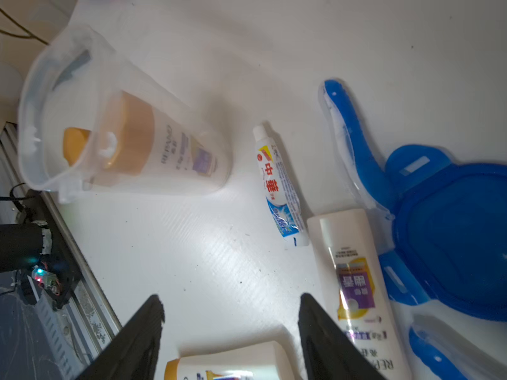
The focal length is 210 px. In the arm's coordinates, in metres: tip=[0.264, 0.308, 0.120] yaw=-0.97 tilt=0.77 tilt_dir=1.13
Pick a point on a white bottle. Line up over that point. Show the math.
White bottle: at (260, 362)
Spot straight below the gripper: (279, 269)
Offset right in the image ≈ -0.016 m
Offset up in the image ≈ -0.067 m
Image right, in the arm's axes = (cos(yaw), sin(yaw)) = (cos(-0.97), sin(-0.97)) = (0.565, -0.825)
Image up, in the arm's axes = (-sin(yaw), cos(yaw)) = (0.825, 0.565)
Move = offset right · image right + offset up · image up = -0.016 · (0.565, -0.825) + (-0.067) · (0.825, 0.565) = (-0.064, -0.025) m
Target = tip + move = (0.264, 0.308) + (-0.064, -0.025) = (0.200, 0.283) m
Distance to move = √((-0.064)² + (-0.025)²) = 0.069 m
Lined up before the move (within 0.02 m)? 0.069 ≥ 0.02, so no
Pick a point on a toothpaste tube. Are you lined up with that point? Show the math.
Toothpaste tube: at (281, 197)
Spot straight below the gripper: (279, 269)
Offset right in the image ≈ 0.007 m
Offset up in the image ≈ 0.057 m
Image right, in the arm's axes = (cos(yaw), sin(yaw)) = (cos(-0.97), sin(-0.97)) = (0.565, -0.825)
Image up, in the arm's axes = (-sin(yaw), cos(yaw)) = (0.825, 0.565)
Move = offset right · image right + offset up · image up = 0.007 · (0.565, -0.825) + 0.057 · (0.825, 0.565) = (0.051, 0.026) m
Target = tip + move = (0.264, 0.308) + (0.051, 0.026) = (0.315, 0.334) m
Distance to move = √(0.051² + 0.026²) = 0.057 m
Lined up (within 0.02 m)? 0.057 ≥ 0.02, so no
